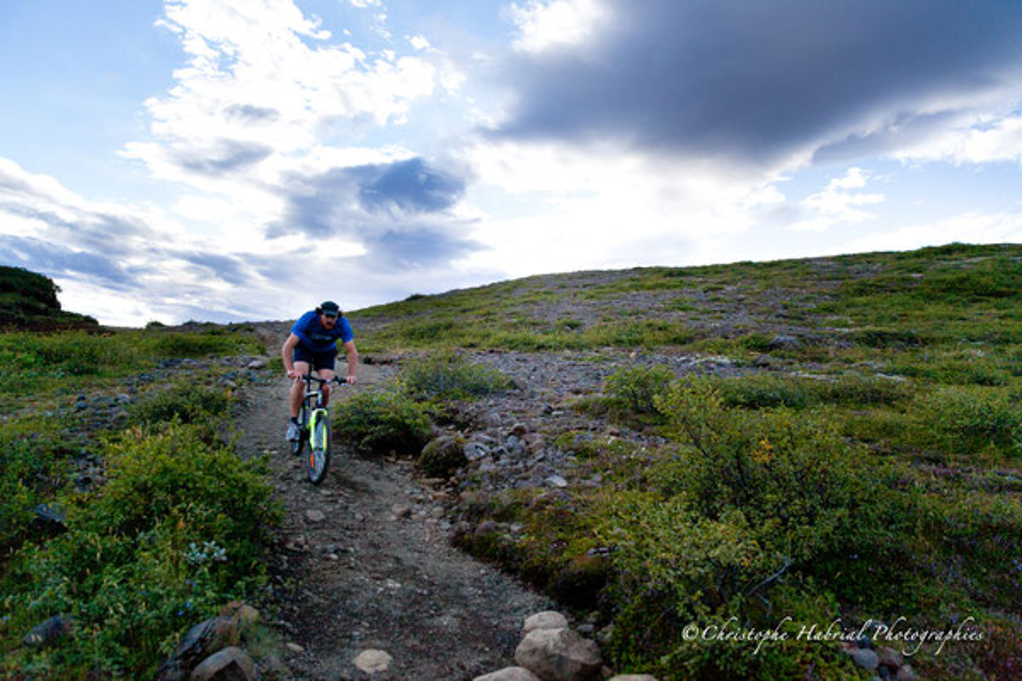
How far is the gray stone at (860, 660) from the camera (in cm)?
364.2
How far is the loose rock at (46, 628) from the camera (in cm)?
366.7
